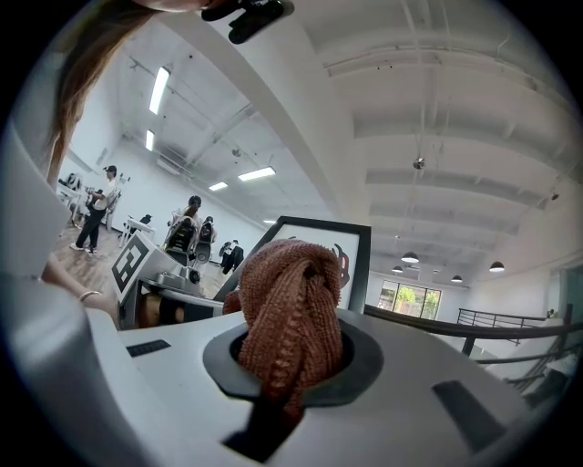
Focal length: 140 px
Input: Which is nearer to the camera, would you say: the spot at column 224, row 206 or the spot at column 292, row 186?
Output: the spot at column 292, row 186
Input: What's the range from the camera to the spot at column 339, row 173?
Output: 6.3 ft
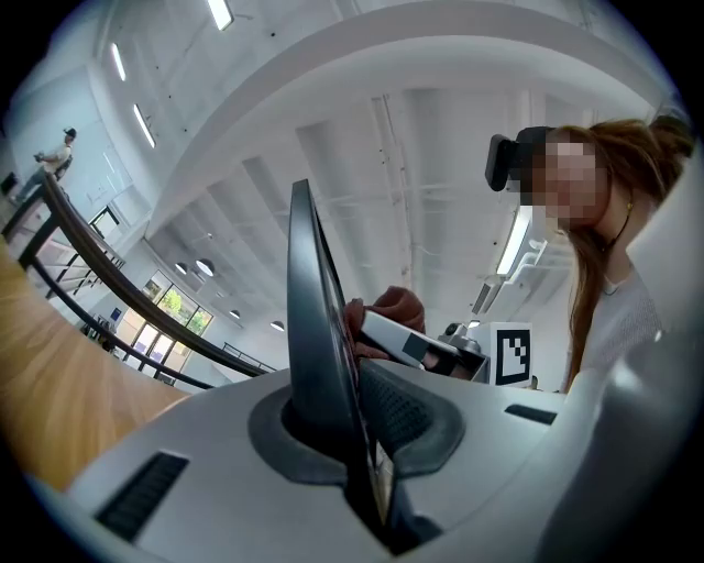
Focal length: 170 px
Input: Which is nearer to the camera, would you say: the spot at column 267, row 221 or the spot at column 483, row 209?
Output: the spot at column 483, row 209
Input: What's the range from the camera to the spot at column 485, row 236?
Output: 7.7 ft
